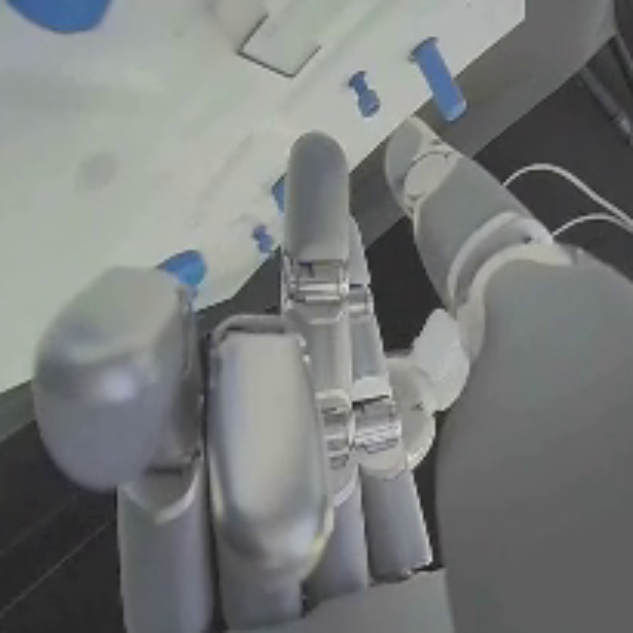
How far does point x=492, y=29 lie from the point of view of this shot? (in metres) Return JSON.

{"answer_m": 0.283}

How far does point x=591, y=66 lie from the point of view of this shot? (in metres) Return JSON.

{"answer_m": 0.590}

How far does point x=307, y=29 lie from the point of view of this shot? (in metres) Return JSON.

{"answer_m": 0.157}

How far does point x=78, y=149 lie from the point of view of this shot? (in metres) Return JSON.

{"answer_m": 0.161}

